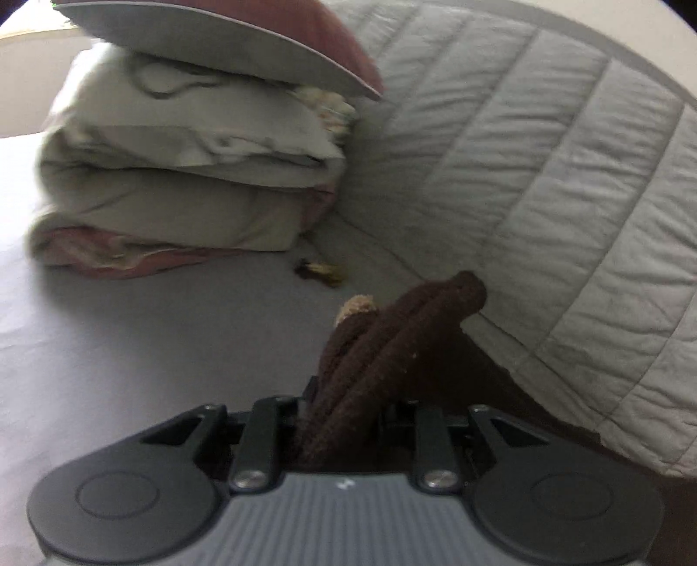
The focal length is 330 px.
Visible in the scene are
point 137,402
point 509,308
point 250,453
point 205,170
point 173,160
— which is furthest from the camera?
point 509,308

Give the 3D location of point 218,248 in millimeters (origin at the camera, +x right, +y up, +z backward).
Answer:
(-196, 87, -470)

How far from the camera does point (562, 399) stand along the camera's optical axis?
340 millimetres

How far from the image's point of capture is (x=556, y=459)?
0.058 meters

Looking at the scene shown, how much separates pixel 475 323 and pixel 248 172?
0.369 m

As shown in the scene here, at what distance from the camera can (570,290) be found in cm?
33.9

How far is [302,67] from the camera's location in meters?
0.291

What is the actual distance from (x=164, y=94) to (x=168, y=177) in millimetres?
120

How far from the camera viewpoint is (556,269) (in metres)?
0.350

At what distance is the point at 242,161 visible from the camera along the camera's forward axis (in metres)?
0.370

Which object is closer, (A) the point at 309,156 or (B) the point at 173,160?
(B) the point at 173,160

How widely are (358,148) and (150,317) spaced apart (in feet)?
1.489

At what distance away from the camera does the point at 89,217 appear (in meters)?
0.297

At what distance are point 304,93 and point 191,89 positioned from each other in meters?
0.245

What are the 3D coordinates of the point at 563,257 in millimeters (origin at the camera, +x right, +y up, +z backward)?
(278, 62, -344)

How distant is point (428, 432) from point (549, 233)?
15.28 inches

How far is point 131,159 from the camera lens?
28.1 cm

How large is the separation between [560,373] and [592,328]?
0.233 feet

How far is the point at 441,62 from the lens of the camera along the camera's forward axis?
44.5 cm

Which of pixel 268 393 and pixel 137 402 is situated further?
pixel 268 393

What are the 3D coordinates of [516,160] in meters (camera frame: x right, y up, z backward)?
(0.241, 0.205, -0.381)

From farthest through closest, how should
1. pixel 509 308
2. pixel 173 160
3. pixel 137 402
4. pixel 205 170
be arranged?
1. pixel 509 308
2. pixel 205 170
3. pixel 173 160
4. pixel 137 402
